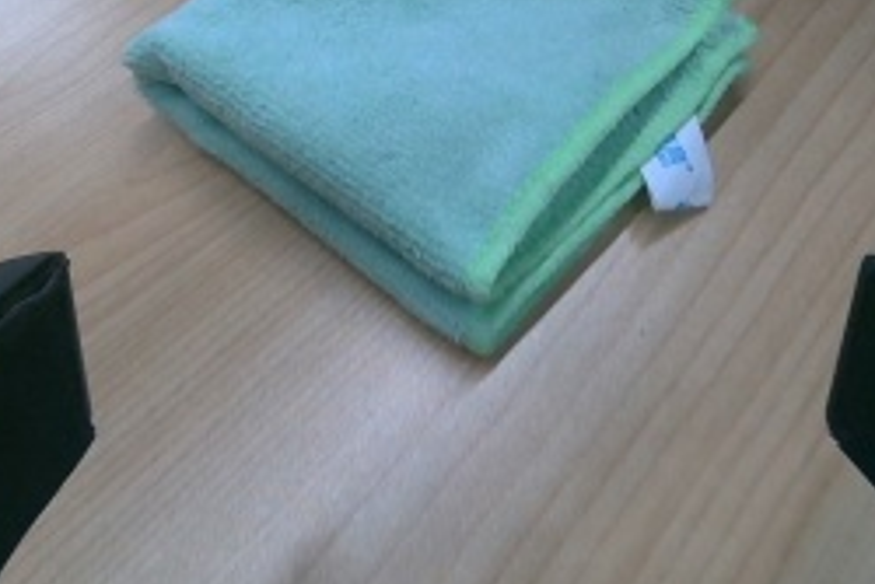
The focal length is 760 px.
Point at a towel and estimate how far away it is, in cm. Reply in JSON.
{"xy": [439, 68], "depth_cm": 18.3}
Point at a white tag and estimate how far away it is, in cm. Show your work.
Location: (680, 169)
Opposite edges: (669, 140), (686, 208)
Span in the image = √((686 - 669)² + (208 - 140)²) = 70 px
Physical span ≈ 1.7 cm
Depth = focal length × physical span / span in the image = 760 × 1.7 / 70 = 18.5 cm
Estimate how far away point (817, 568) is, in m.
0.15
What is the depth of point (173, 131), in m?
0.21
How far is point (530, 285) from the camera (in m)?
0.17
